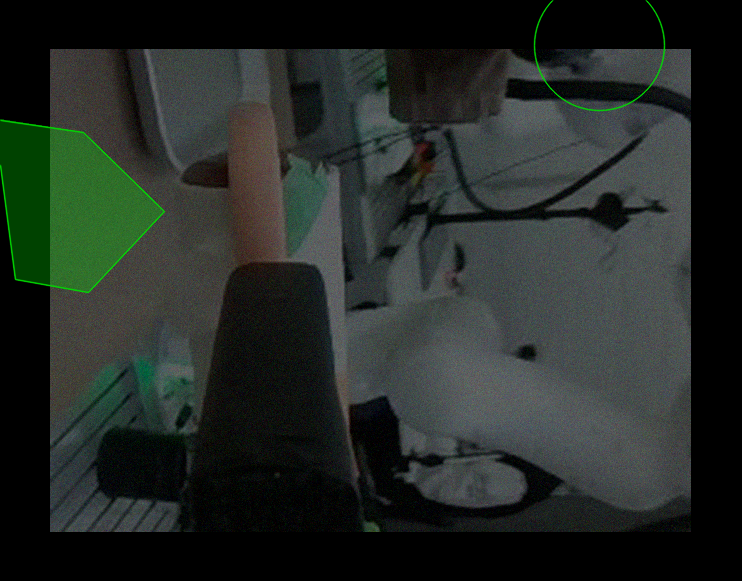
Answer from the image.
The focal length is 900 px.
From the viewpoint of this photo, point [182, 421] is 102.1 centimeters away.
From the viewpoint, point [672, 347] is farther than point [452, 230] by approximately 79.1 centimeters.
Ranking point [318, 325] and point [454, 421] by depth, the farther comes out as point [454, 421].
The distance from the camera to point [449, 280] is 301.0 centimeters.
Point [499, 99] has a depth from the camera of 66.9 centimeters.
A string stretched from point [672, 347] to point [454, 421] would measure 319.5 centimeters.
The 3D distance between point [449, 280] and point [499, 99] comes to 234.9 centimeters.
